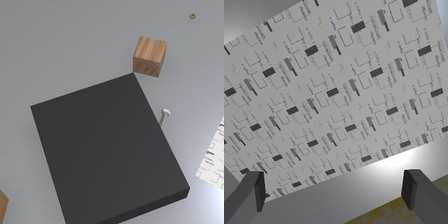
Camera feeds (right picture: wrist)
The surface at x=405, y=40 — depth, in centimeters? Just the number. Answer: 24.1
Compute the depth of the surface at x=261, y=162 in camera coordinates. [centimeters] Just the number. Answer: 30.1
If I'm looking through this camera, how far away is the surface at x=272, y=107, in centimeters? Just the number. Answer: 26.6
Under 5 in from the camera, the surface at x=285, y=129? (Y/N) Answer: N
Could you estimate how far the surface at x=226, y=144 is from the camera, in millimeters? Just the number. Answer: 285
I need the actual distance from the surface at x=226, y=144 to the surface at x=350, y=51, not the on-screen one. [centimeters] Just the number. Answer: 19.0
